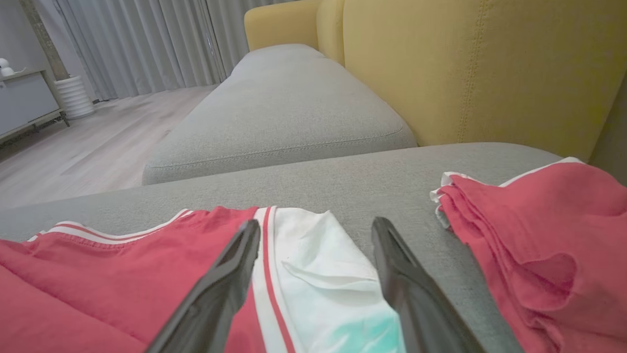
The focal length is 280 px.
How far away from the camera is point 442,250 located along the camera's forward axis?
0.20m

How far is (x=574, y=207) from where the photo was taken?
0.580ft

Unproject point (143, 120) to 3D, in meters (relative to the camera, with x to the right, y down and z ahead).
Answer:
(-1.343, -0.437, 2.240)

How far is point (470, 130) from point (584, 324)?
0.45 meters

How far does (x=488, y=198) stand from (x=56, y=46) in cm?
392.0

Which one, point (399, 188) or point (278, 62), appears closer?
point (399, 188)

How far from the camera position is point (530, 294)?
4.92 inches

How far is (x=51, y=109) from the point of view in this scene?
2288mm

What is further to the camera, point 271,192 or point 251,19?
point 251,19

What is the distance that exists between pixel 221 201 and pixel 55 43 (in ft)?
12.26

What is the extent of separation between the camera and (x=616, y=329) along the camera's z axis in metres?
0.10

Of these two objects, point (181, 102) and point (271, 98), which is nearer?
point (271, 98)

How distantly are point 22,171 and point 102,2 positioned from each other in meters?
2.27

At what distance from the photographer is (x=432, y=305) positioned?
0.217 feet

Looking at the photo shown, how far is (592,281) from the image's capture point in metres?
0.11

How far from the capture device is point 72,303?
0.15 metres

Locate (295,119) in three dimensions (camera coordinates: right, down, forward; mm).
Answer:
(-37, -115, 582)
